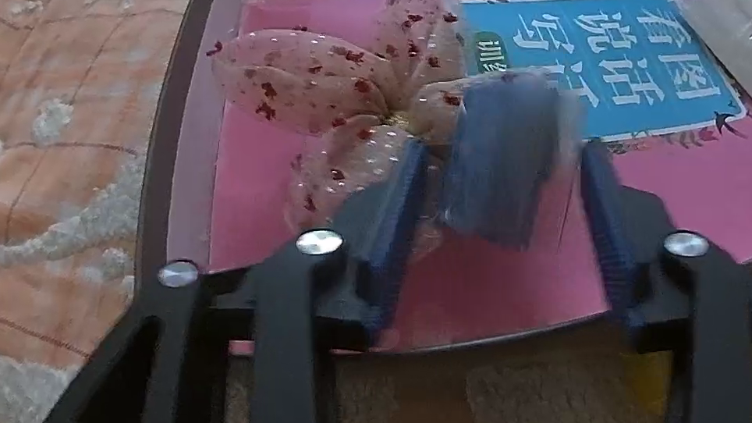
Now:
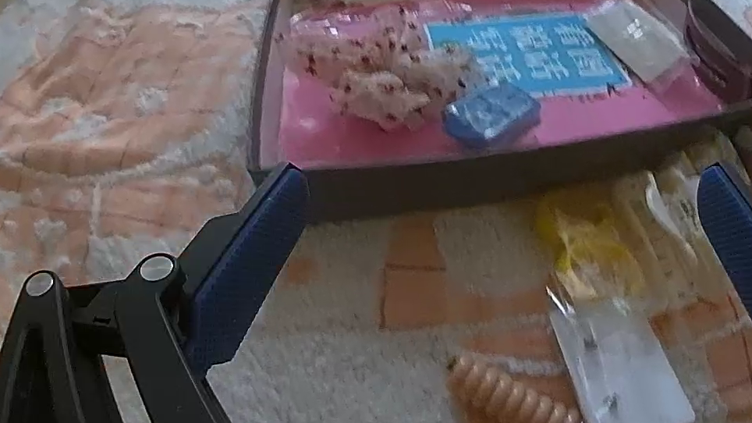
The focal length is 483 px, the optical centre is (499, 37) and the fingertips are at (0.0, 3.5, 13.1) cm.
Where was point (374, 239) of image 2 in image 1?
[372, 412]
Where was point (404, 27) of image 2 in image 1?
[424, 13]
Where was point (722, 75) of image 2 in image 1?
out of view
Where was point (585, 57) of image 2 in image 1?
[683, 66]
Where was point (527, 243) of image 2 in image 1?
[618, 414]
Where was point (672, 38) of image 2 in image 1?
out of view
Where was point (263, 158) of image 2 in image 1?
[173, 252]
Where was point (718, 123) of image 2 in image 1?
out of view
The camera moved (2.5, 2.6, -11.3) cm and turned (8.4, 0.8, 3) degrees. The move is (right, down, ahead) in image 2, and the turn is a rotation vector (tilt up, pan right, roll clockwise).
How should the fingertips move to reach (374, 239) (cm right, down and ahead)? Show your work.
Match in image 1: (372, 412)
Lens distortion: too large to triangulate
Depth: about 19.1 cm
Right of the camera: about -5.4 cm
Down from the camera: about 8.8 cm
From the fingertips = (right, down, depth) - fingertips = (-5.4, 8.8, 19.1) - (0.0, 3.5, 13.1) = (-5.4, 5.3, 6.0) cm
Between the fingers? no
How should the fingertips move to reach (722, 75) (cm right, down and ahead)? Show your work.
Match in image 1: out of view, so can't triangulate
Depth: about 29.2 cm
Right of the camera: about 14.7 cm
Down from the camera: about 2.5 cm
From the fingertips = (right, down, depth) - fingertips = (14.7, 2.5, 29.2) - (0.0, 3.5, 13.1) = (14.7, -1.0, 16.1) cm
Between the fingers? no
